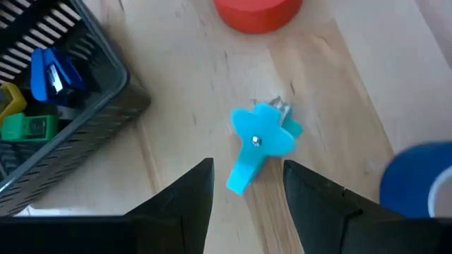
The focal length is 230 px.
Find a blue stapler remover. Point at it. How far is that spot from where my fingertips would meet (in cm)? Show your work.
Where the fingertips would meet: at (249, 169), depth ≈ 11.0 cm
Blue stapler remover: at (57, 80), depth ≈ 15.6 cm
Forward = object depth - fingertip depth = 15.6 - 11.0 = 4.6 cm
Right of the fingertips ≈ -12.8 cm
Down from the fingertips ≈ -5.3 cm
Straight-line distance = √(forward² + right² + down²) = √(4.6² + (-12.8)² + (-5.3)²) = 14.6 cm
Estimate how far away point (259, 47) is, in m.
0.159
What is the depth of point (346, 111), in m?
0.142
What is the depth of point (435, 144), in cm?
12.3
